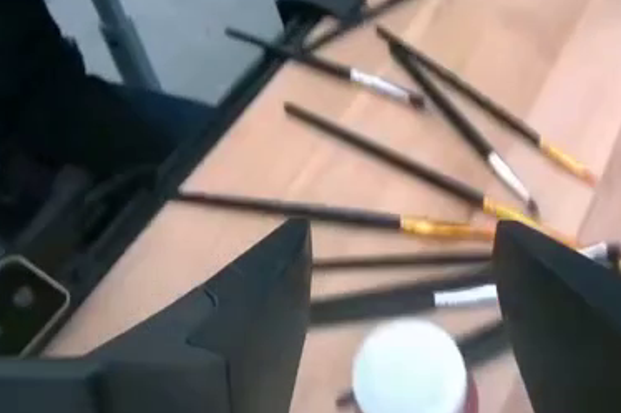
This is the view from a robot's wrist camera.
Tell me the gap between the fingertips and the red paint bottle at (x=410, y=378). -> 3.1 centimeters
